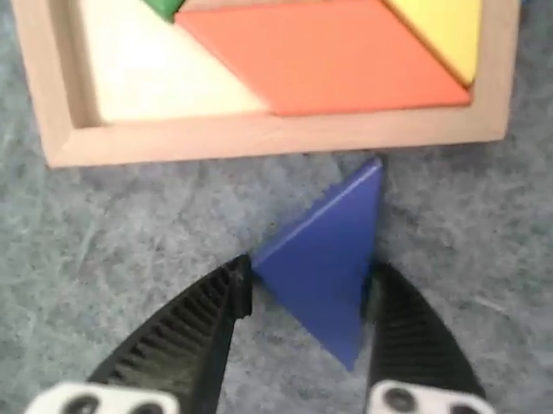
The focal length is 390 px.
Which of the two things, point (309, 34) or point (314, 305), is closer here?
point (309, 34)

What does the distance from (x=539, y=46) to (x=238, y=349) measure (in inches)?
4.83

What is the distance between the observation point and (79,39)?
0.338ft

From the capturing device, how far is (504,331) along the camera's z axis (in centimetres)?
12.2

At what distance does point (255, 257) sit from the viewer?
0.382ft

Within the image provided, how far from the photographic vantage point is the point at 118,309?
0.416 feet

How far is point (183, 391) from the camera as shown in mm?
76

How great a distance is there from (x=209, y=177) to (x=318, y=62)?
0.145 feet

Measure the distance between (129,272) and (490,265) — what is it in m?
0.110

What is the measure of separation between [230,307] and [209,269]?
0.062ft

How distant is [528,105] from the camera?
0.104 metres

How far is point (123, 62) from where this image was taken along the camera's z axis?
105 millimetres

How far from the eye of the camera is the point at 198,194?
0.115 meters

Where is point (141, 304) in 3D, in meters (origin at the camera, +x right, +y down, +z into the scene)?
(-0.043, 0.031, 0.126)

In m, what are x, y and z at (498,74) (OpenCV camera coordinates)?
(0.054, -0.032, 0.094)

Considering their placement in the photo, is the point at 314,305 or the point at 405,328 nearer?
the point at 405,328

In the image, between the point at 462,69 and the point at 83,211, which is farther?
the point at 83,211

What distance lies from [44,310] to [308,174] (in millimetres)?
95

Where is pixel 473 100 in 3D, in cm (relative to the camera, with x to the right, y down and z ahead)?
(4.9, -2.6, 9.6)

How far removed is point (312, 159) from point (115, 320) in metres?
0.082

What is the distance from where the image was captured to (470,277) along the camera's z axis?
0.118m
